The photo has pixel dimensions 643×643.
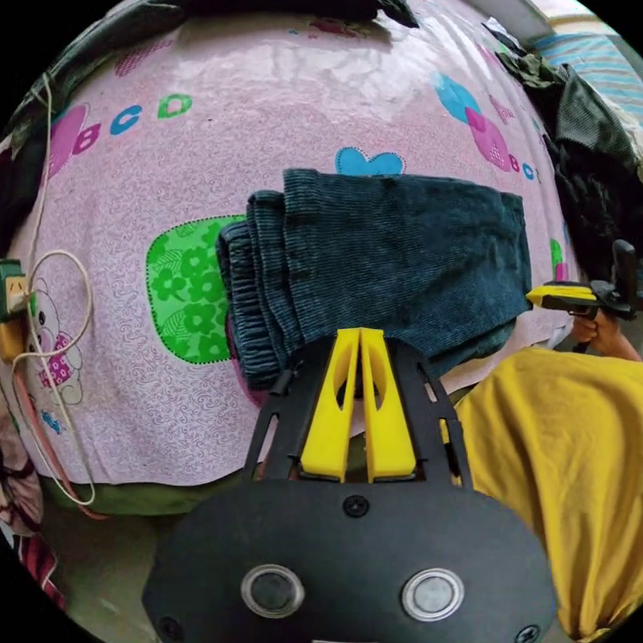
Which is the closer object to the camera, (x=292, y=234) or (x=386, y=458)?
(x=386, y=458)

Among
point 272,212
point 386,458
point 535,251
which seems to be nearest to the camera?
point 386,458

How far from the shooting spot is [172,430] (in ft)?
0.575

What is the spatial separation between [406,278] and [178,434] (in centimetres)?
25.7

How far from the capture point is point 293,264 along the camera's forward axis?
14.7 cm

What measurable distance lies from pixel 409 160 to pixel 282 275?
219mm

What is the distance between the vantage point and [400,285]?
18.7cm

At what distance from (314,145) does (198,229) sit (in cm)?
13.7

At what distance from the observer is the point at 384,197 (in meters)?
0.170

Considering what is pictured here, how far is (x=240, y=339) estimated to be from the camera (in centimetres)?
14.7

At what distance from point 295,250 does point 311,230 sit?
19 mm

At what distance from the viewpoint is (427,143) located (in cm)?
22.5

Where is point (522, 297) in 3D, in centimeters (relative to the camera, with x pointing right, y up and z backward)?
(31.1, 4.4, -26.4)

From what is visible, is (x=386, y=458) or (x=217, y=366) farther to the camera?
(x=217, y=366)

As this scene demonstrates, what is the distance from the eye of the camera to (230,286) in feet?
0.515

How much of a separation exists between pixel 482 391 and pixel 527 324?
0.212 metres

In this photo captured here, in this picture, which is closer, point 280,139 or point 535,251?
point 280,139

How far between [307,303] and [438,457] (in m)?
0.124

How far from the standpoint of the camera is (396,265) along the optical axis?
185 millimetres

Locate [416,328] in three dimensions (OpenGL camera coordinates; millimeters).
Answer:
(90, -6, -203)

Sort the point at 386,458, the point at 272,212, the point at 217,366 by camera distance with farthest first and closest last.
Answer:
the point at 217,366 > the point at 272,212 > the point at 386,458

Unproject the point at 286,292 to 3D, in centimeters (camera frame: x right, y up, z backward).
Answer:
(-2.4, 2.0, -15.3)

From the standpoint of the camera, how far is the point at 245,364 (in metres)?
0.147
